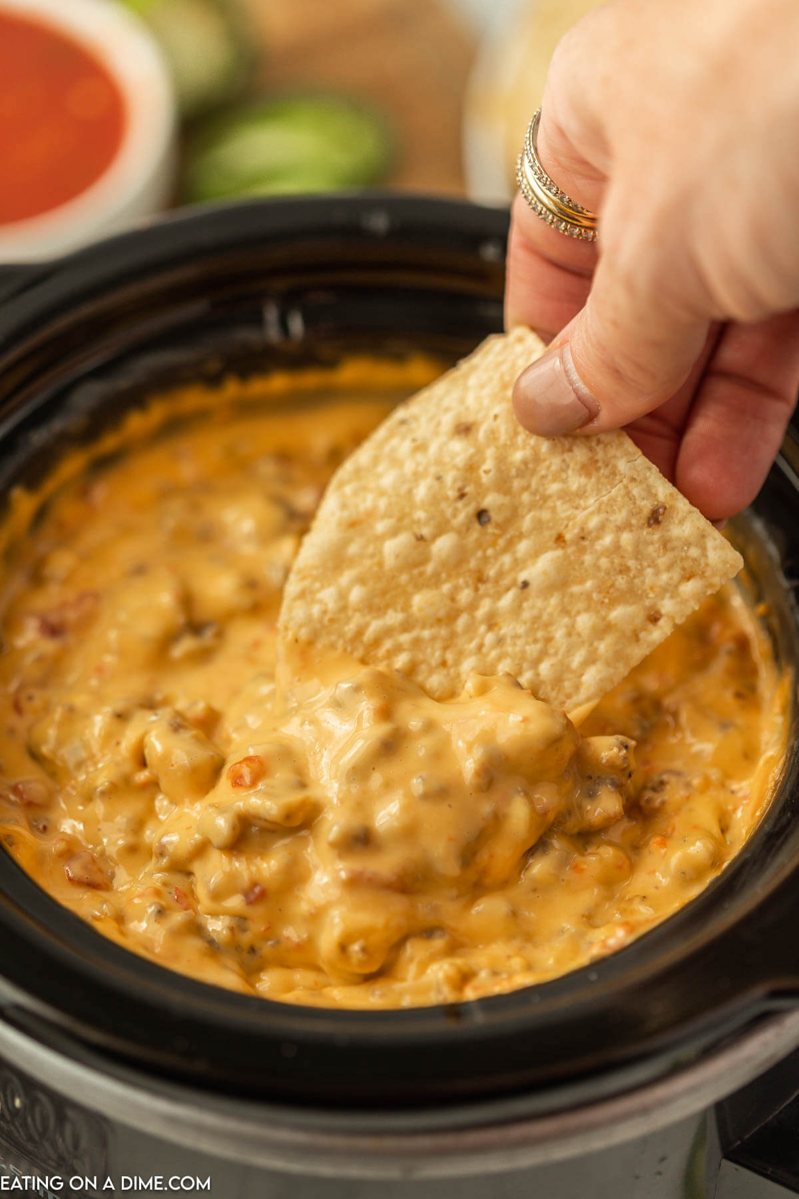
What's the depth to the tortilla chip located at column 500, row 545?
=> 30.3 centimeters
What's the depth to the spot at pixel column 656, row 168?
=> 24.8 centimeters
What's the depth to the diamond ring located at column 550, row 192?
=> 30.0 centimeters
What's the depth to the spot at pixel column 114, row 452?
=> 34.9 centimeters
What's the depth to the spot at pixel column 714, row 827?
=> 29.3 centimeters
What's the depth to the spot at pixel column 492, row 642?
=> 30.2 centimeters
